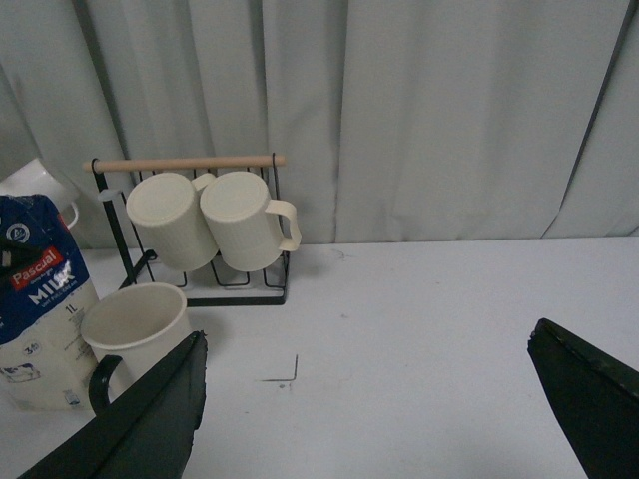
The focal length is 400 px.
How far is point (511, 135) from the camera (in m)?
0.515
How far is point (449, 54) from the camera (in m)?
0.460
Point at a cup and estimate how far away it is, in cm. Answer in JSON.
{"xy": [241, 212], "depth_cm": 41.3}
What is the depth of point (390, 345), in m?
0.447
